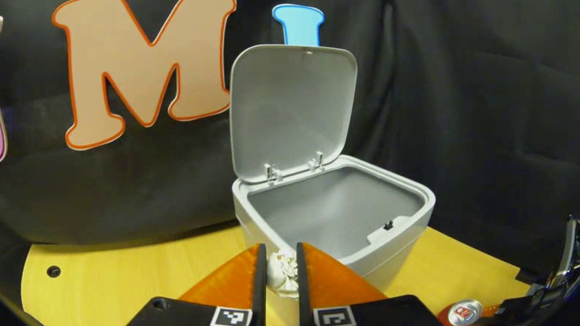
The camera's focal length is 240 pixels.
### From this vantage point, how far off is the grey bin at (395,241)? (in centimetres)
From the lens, the grey bin at (395,241) is about 21.3 cm away.

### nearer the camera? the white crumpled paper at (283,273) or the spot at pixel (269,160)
For the white crumpled paper at (283,273) versus the spot at pixel (269,160), closer to the camera is the white crumpled paper at (283,273).

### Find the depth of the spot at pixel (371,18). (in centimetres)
From the lens, the spot at pixel (371,18) is about 57.4 cm away.

